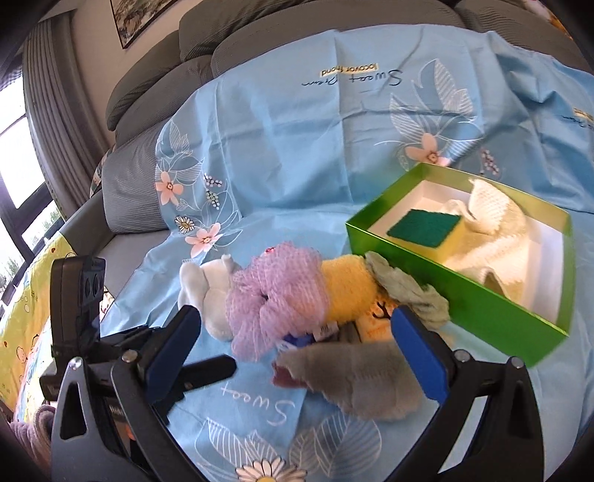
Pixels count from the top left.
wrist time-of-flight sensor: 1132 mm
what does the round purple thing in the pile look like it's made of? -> It looks like soft plastic mesh netting.
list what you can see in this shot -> A green box with a sponge and a cream cloth in it, a pile of soft items including a purple mesh puff, a blue floral sheet, a grey sofa, a curtain, a window and black gripper parts.
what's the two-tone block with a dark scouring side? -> a kitchen sponge
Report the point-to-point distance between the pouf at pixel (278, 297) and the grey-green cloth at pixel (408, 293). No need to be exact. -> From the pouf at pixel (278, 297) to the grey-green cloth at pixel (408, 293) it is 11cm.
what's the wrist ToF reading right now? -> 1132 mm
